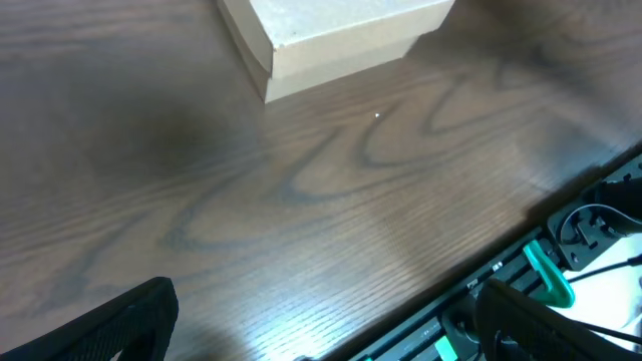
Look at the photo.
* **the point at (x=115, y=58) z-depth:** 32.8 centimetres.
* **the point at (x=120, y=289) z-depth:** 28.4 centimetres.
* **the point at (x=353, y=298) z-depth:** 33.0 centimetres.
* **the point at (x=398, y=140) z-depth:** 38.4 centimetres.
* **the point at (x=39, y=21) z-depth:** 31.9 centimetres.
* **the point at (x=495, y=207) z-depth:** 39.5 centimetres.
